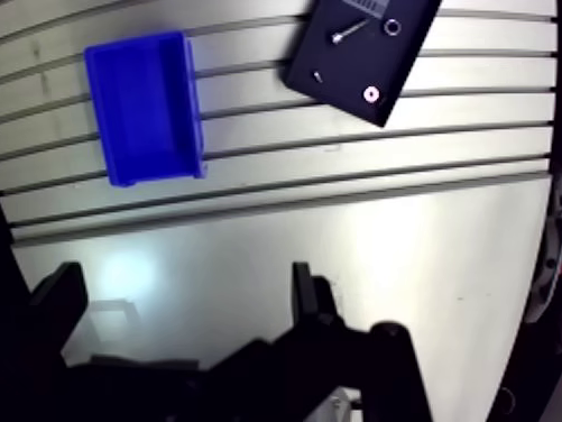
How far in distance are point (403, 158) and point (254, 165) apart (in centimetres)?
18.9

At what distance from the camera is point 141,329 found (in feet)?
1.99

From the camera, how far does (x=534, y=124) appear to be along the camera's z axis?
1.731 feet

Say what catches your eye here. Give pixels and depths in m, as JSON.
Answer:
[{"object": "black tray", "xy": [402, 57], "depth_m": 0.470}]

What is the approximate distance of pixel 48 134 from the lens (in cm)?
47.7

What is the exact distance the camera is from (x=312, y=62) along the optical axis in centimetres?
46.6

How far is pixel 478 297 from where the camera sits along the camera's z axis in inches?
24.86

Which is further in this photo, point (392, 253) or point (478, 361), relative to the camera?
point (478, 361)

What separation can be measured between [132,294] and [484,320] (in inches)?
22.25

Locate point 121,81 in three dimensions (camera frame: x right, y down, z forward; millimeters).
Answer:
(-182, -151, 457)

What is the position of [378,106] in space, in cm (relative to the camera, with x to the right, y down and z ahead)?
(11.7, -12.5, 49.5)

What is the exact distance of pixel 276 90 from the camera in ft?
1.59

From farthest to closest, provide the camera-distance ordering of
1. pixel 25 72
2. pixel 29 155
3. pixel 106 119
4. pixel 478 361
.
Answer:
1. pixel 478 361
2. pixel 29 155
3. pixel 25 72
4. pixel 106 119

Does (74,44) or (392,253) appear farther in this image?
(392,253)

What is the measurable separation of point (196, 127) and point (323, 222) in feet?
0.69

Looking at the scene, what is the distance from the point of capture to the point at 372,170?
1.758ft

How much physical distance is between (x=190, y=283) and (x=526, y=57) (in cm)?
55.5

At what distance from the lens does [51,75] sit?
44.5 cm
